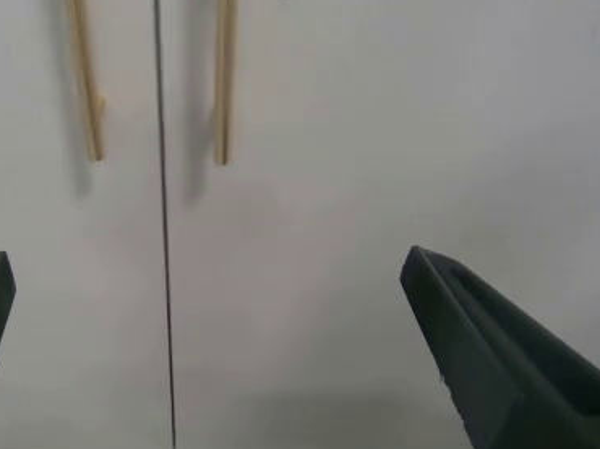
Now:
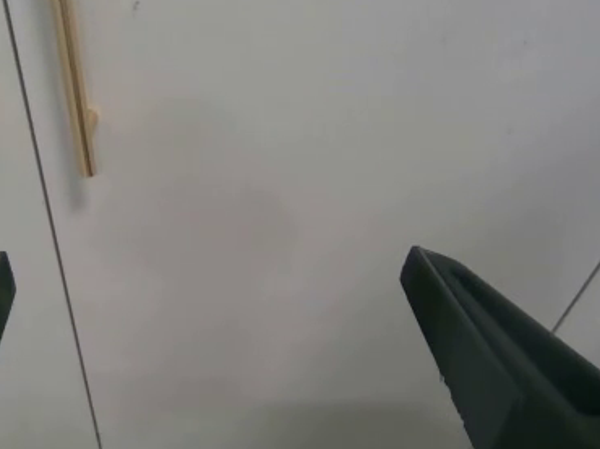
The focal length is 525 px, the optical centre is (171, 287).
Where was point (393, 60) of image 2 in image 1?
[533, 56]
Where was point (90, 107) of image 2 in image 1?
[228, 98]
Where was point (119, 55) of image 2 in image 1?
[268, 48]
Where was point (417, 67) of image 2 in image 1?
[555, 63]
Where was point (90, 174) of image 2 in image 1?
[223, 163]
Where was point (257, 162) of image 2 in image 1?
[382, 154]
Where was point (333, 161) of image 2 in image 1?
[456, 153]
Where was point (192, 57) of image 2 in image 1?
[340, 50]
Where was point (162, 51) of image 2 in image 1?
[312, 44]
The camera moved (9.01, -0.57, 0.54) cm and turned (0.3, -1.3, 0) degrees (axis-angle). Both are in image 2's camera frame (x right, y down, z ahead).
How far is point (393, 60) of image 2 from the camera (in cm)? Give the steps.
In image 1: (533, 56)
Lens distortion: too large to triangulate
Depth ≈ 27.8 cm
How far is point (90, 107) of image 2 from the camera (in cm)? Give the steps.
In image 1: (228, 98)
Lens distortion: small
Corrected for the turn = (228, 98) rotated by (-0.3, 1.3, 0) degrees = (240, 101)
Parallax in x = 240 - 90 = 150 px
Pixels from centre = 240 - 171 = 69 px
Depth = (focal length * move right - pixels from centre * move ahead) / parallax = (525 * 9.01 - 69 * 0.54) / 150 = (4730.25 - 37.26) / 150 = 4692.99 / 150 = 31.3 cm
